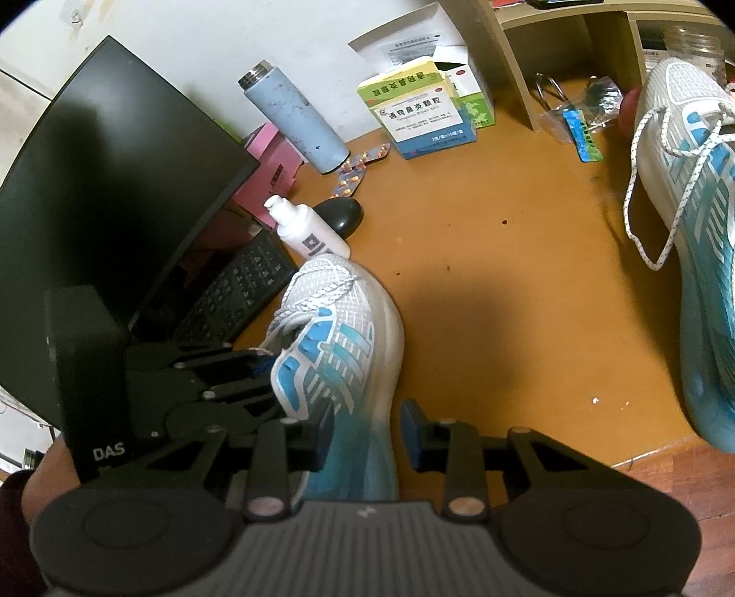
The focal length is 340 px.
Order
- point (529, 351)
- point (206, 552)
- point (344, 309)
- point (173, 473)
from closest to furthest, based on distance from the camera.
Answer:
1. point (206, 552)
2. point (173, 473)
3. point (529, 351)
4. point (344, 309)

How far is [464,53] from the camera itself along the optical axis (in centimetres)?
30.3

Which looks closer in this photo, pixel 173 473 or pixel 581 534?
pixel 581 534

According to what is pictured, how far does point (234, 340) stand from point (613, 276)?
1.417 feet

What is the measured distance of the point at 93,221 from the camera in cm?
32.7

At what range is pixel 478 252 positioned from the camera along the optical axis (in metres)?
0.283

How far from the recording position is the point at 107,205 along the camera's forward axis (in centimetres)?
32.9

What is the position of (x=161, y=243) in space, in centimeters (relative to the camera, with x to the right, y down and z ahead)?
(-26.6, -10.5, 38.1)

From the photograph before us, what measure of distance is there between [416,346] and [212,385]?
159 millimetres

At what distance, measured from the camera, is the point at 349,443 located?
19.6 centimetres

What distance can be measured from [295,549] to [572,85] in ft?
1.709

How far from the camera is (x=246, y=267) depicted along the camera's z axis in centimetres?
45.9

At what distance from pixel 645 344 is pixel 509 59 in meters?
0.286

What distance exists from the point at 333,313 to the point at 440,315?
8.8 centimetres

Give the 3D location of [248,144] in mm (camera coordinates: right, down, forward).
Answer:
(-209, -319, 525)

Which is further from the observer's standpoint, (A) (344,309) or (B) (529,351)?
(A) (344,309)

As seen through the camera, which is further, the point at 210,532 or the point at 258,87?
the point at 258,87

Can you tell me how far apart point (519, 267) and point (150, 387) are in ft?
0.889

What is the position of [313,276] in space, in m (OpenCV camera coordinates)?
(-0.047, -0.042, 0.298)

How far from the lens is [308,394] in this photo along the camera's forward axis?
186 mm

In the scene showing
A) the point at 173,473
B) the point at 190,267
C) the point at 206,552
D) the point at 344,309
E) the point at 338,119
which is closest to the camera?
the point at 206,552

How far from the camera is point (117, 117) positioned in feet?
0.942

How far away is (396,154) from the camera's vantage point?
436 mm
